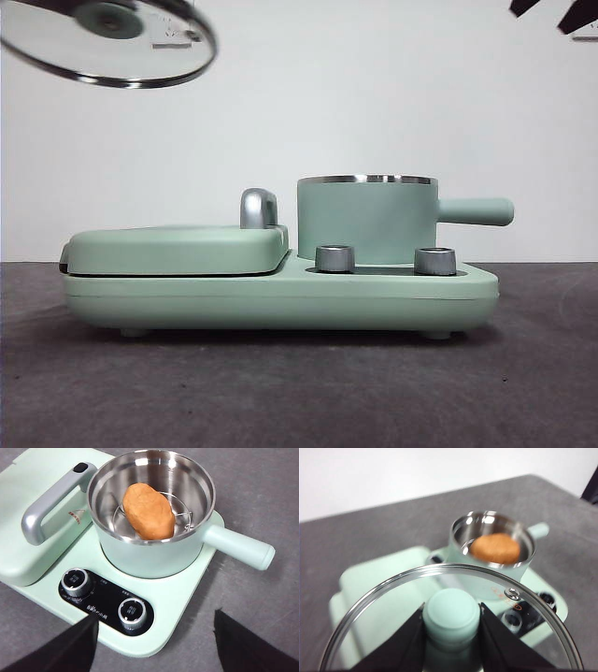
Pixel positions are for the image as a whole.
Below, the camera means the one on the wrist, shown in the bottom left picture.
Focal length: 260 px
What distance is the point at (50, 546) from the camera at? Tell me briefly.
Roughly 13.6 inches.

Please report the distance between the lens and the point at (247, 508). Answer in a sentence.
The depth is 19.3 inches.

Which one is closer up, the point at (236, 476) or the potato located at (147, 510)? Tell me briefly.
The potato located at (147, 510).

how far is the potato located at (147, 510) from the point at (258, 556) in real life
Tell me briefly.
Estimated: 5.4 inches.

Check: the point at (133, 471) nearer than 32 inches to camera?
yes

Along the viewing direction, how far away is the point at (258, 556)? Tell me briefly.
11.6 inches.

